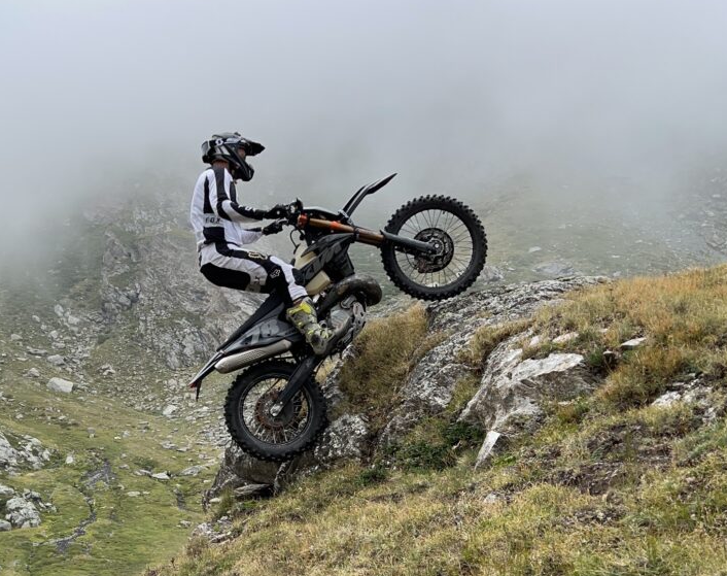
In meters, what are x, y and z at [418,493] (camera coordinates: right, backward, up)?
(0.92, -9.63, -3.42)

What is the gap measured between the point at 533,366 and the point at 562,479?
3.44 meters

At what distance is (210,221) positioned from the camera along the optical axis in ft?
41.2

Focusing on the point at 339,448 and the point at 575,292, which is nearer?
the point at 339,448

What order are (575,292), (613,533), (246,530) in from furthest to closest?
(575,292) → (246,530) → (613,533)

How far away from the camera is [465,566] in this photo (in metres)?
6.07

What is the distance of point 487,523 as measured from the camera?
6.68 meters

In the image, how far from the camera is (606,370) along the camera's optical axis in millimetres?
9821

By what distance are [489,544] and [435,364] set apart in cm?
738

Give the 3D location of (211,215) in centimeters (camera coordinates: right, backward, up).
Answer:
(-312, -1250, 146)

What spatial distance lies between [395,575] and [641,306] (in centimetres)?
712

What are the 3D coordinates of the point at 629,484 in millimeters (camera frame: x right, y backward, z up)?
(2993, -6408, -2215)

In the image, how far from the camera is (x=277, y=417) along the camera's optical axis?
12.8 metres

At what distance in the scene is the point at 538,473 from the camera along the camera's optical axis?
778 centimetres

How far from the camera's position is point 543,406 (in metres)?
9.71

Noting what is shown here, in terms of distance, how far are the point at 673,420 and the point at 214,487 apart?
1257cm

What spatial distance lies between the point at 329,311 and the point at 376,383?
7.58ft

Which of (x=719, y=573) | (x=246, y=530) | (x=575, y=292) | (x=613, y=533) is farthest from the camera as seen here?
(x=575, y=292)

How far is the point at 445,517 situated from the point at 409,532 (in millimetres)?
534

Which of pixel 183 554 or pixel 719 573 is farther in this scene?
pixel 183 554

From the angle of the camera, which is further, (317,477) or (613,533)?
(317,477)

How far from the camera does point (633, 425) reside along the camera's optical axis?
7892 mm

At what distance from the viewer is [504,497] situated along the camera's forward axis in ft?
24.5
